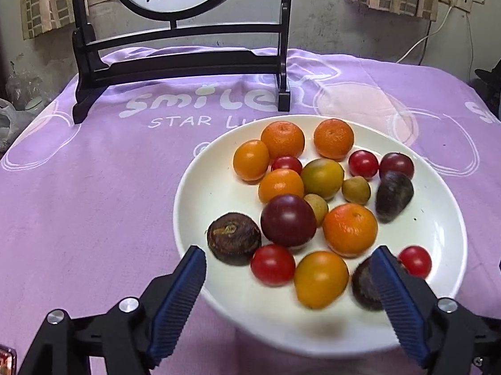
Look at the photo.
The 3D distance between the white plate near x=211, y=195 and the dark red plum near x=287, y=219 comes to 3.5 in.
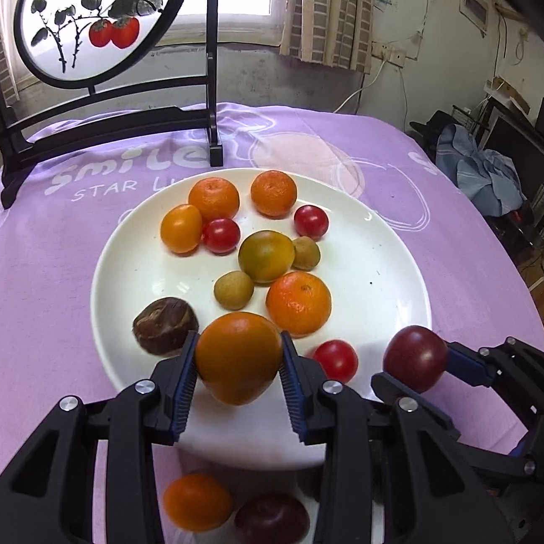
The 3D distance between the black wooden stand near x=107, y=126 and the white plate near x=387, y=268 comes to 16.0 in.
